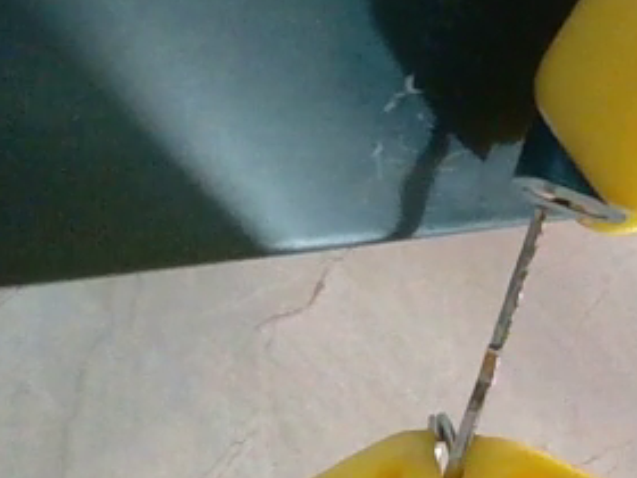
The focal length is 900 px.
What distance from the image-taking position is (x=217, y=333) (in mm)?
202

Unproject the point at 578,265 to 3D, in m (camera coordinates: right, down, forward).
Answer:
(0.093, 0.010, 0.314)

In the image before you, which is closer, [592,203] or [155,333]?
[592,203]

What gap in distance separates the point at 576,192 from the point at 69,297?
0.130 metres

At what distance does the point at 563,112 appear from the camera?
2.75 inches

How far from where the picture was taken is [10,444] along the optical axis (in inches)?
6.52

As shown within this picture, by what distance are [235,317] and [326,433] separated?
34mm

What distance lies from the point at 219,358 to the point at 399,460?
0.386 ft

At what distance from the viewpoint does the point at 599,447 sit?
0.918 ft

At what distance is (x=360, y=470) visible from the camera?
85 millimetres

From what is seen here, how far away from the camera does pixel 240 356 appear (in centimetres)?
20.3

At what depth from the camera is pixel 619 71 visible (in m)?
0.065

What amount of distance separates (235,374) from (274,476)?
0.023 meters

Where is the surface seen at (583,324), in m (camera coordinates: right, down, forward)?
(0.091, 0.029, 0.301)

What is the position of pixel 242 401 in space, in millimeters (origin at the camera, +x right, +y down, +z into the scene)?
(-16, 34, 200)

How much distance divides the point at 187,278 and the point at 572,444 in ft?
0.450

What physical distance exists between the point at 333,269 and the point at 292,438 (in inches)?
1.81

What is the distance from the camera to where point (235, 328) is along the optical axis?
0.206 m

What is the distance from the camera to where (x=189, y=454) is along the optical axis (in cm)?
18.7
